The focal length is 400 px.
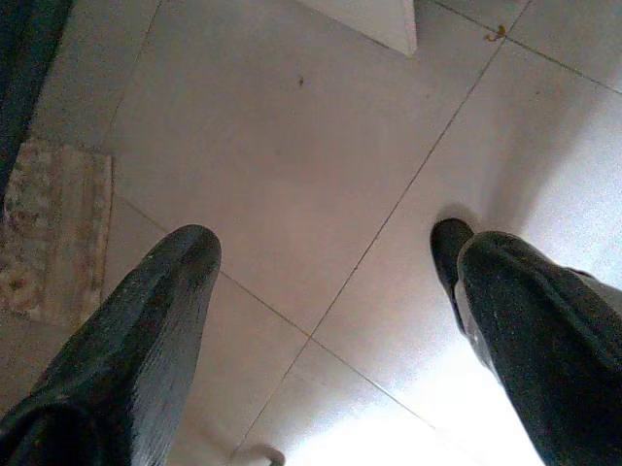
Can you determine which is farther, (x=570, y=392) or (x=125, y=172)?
(x=125, y=172)

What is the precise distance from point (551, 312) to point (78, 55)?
106.2 centimetres

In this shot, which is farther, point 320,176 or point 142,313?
point 320,176

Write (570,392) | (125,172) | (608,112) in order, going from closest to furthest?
1. (570,392)
2. (608,112)
3. (125,172)

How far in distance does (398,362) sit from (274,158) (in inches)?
16.59

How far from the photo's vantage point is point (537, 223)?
613 millimetres

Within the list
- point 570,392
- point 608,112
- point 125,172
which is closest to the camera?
point 570,392

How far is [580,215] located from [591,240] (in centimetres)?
4.1

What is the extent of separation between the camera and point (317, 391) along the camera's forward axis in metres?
0.741

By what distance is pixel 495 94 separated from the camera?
2.010 feet

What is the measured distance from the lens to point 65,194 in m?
0.891

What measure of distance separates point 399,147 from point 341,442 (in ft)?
1.790

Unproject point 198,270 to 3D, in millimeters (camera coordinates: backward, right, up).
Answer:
(-89, -26, -9)

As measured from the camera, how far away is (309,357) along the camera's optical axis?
737mm

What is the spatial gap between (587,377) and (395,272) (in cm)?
62.3

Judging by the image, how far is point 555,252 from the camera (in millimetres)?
610

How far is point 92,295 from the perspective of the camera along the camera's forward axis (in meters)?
0.893

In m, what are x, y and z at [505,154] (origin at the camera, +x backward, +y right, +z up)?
(-0.616, 0.297, 0.120)

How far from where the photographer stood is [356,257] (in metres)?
0.692

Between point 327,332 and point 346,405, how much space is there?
140 mm

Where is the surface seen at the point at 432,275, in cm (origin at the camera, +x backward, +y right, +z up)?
(-65.7, 19.6, -7.2)

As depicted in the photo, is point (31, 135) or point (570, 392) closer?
point (570, 392)

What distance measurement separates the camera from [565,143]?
59.4 centimetres
